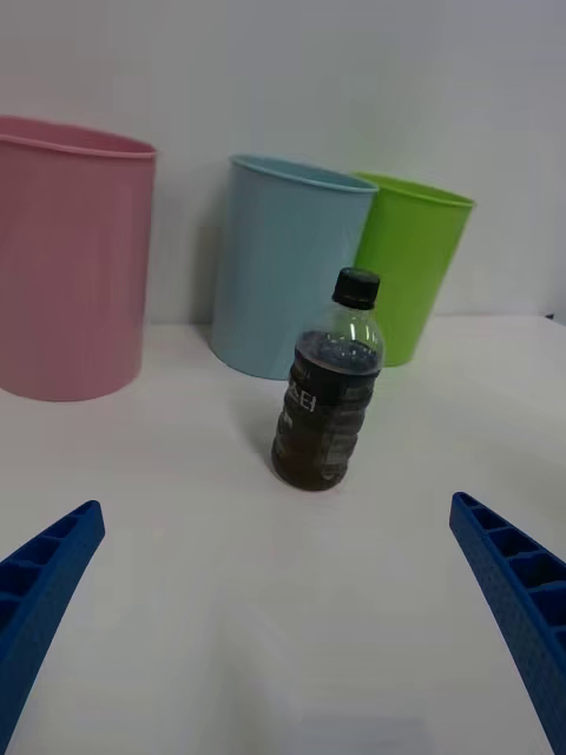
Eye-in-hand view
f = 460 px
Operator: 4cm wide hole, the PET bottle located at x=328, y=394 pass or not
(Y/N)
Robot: N
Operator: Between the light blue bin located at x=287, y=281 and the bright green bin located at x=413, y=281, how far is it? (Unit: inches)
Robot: approx. 7.0in
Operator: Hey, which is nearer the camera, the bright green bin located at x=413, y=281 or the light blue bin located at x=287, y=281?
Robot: the light blue bin
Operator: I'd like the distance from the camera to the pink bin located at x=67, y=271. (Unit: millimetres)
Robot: approx. 374mm
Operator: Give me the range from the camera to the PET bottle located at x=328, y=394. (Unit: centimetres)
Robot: approx. 34.5cm
